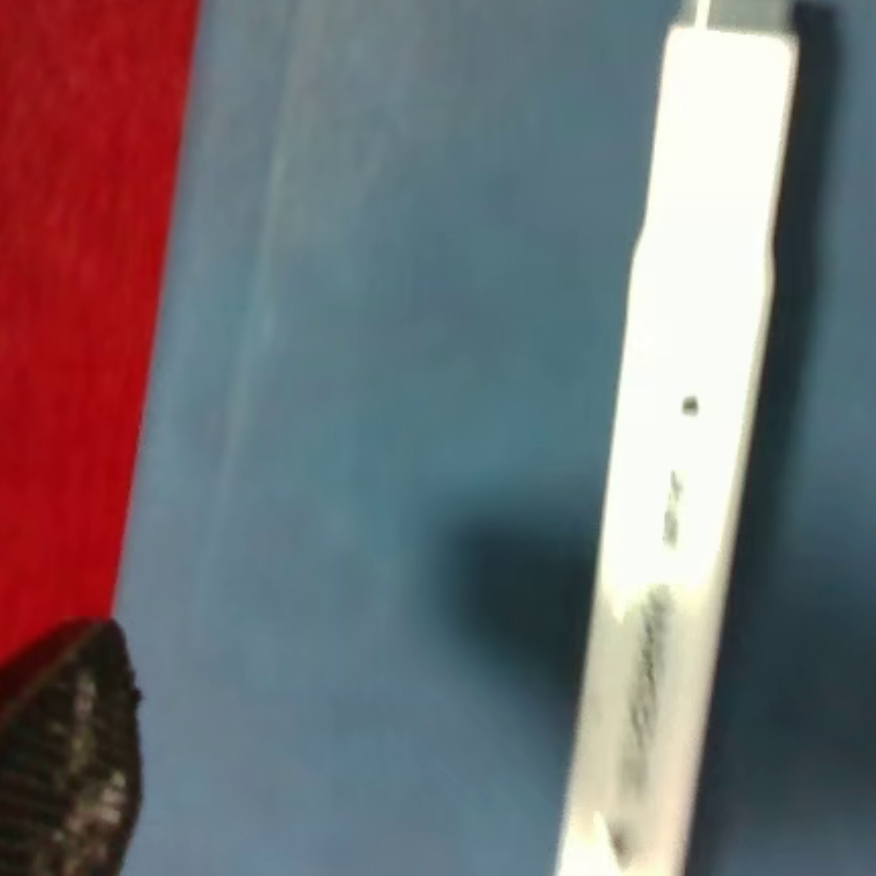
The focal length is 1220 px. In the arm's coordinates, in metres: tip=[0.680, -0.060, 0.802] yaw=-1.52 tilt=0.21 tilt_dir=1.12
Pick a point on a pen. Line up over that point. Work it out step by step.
Pen: pixel (698, 429)
Where the gripper would land: (635, 575)
Offset right in the picture ~ 0.007 m
Offset up in the picture ~ 0.019 m
Picture right, in the arm's axes = (cos(yaw), sin(yaw)) = (cos(-1.52), sin(-1.52)) = (0.051, -0.999)
Picture up, in the arm's axes = (-sin(yaw), cos(yaw)) = (0.999, 0.051)
Move = offset right * picture right + offset up * picture up = 0.007 * (0.051, -0.999) + 0.019 * (0.999, 0.051) = (0.019, -0.006) m
Goal = tip + move = (0.680, -0.060) + (0.019, -0.006) = (0.699, -0.066) m
Length of the move = sqrt(0.019**2 + (-0.006)**2) = 0.01992 m
Already lined up (within 0.02 m)? 0.01992 < 0.02, so yes
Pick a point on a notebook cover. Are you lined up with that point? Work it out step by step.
Notebook cover: pixel (397, 307)
Where the gripper would land: (635, 575)
Offset right in the picture ~ -0.034 m
Offset up in the picture ~ 0.029 m
Picture right, in the arm's axes = (cos(yaw), sin(yaw)) = (cos(-1.52), sin(-1.52)) = (0.051, -0.999)
Picture up, in the arm's axes = (-sin(yaw), cos(yaw)) = (0.999, 0.051)
Move = offset right * picture right + offset up * picture up = -0.034 * (0.051, -0.999) + 0.029 * (0.999, 0.051) = (0.027, 0.035) m
Goal = tip + move = (0.680, -0.060) + (0.027, 0.035) = (0.707, -0.025) m
Length of the move = sqrt(0.027**2 + 0.035**2) = 0.044 m
Lined up (within 0.02 m)? 0.044 >= 0.02, so no
